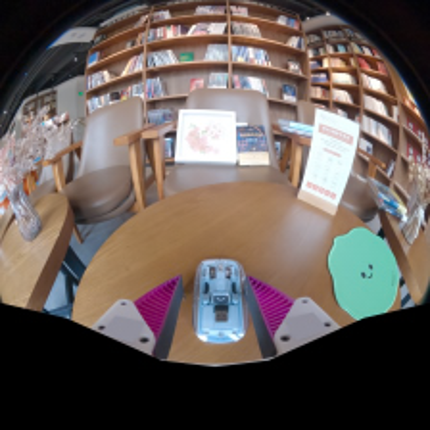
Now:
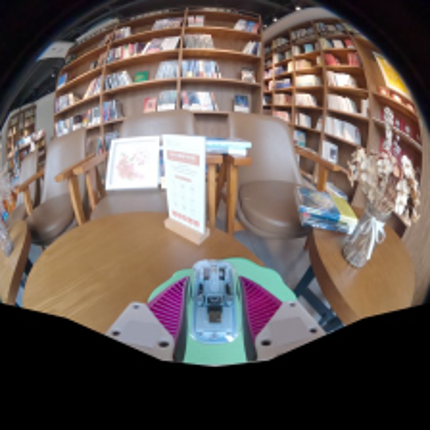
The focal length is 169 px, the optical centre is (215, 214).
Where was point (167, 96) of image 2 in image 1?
[218, 78]
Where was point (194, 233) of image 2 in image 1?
[329, 204]
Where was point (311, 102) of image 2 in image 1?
[348, 99]
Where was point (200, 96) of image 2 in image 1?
[252, 82]
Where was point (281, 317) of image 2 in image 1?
on the gripper
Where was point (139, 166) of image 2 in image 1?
[213, 139]
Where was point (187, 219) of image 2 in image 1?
[324, 192]
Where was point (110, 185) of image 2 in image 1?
[180, 156]
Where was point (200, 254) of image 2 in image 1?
[338, 223]
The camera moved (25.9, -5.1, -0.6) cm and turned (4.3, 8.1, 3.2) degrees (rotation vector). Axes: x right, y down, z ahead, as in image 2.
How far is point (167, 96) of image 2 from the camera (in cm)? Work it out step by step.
Same point in image 1: (218, 78)
Lens distortion: too large to triangulate
Depth by eye: about 134.9 cm
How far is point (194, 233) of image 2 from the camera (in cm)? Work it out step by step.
Same point in image 1: (329, 204)
Lens distortion: too large to triangulate
Depth by eye: about 36.7 cm
